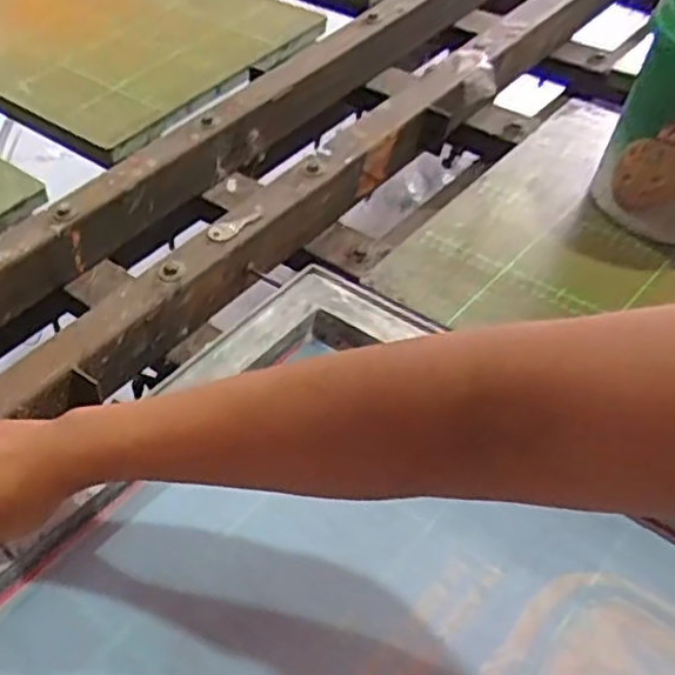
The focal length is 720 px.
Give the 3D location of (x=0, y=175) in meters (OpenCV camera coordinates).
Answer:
(-0.363, -0.172, 0.774)

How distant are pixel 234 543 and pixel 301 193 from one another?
0.371m

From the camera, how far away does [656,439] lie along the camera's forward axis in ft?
0.980

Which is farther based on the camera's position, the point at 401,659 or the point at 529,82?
the point at 529,82

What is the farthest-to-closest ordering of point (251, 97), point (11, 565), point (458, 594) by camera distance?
point (251, 97) > point (458, 594) > point (11, 565)

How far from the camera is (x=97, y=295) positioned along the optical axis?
2.281 feet

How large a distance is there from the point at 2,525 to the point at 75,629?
0.084 m

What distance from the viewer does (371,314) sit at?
62.6 cm

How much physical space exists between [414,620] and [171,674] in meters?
0.161

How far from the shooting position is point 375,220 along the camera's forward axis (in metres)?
1.477

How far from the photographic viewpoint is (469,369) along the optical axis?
13.57 inches

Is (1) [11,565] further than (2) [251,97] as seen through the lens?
No

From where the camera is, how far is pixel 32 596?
43.0cm

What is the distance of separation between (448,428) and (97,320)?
324 mm

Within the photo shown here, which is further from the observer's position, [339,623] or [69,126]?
[69,126]

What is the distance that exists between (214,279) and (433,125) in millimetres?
335

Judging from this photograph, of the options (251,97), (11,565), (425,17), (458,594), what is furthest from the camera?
(425,17)

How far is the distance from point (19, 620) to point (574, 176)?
2.267 feet

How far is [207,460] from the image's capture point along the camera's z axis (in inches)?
15.28

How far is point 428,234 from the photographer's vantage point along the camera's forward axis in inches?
30.08

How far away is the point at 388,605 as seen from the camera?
1.522ft

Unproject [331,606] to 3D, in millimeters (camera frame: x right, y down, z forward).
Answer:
(-3, 176, 458)

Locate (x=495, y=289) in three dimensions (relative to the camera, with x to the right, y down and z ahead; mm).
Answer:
(129, -32, 703)
